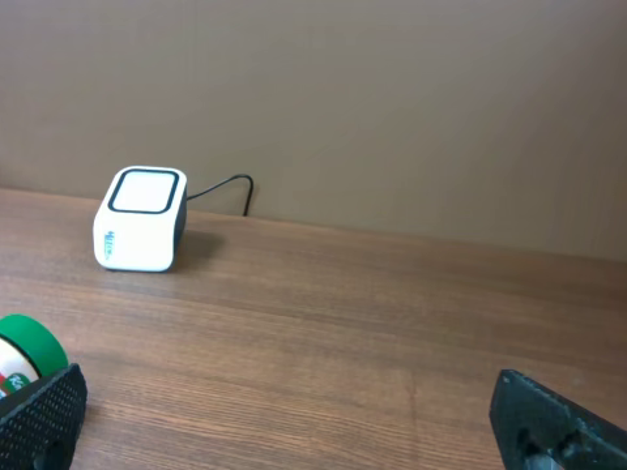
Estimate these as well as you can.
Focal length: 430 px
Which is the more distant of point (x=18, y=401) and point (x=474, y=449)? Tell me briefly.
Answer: Point (x=474, y=449) lies farther out.
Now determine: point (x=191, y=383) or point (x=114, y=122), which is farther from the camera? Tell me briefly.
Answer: Point (x=114, y=122) lies farther out.
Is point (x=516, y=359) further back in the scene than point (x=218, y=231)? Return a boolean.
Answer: False
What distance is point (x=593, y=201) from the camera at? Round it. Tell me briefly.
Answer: 23 inches or so.
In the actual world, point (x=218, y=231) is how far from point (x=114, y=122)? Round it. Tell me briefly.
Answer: About 9 inches apart.
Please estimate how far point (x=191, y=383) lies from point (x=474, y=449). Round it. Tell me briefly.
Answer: I'd say 9 inches.
